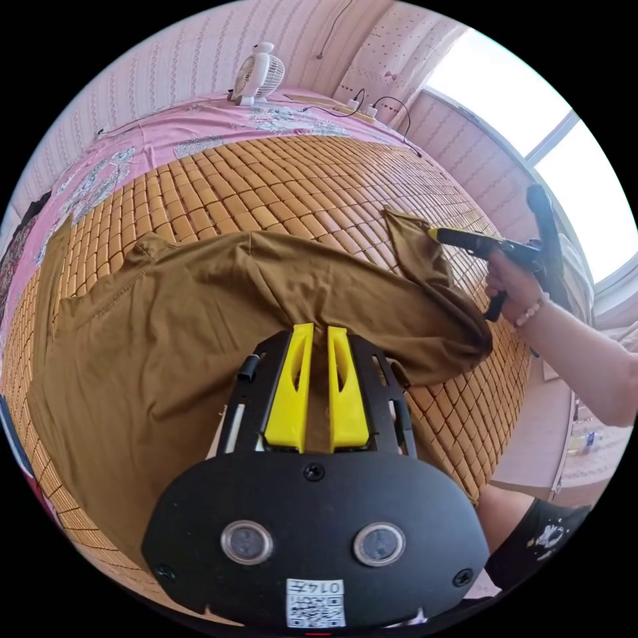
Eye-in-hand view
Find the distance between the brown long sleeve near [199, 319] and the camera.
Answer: about 20.0 centimeters
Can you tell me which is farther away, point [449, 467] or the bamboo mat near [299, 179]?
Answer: the bamboo mat near [299, 179]
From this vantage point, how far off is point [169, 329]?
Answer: about 18.5 centimeters
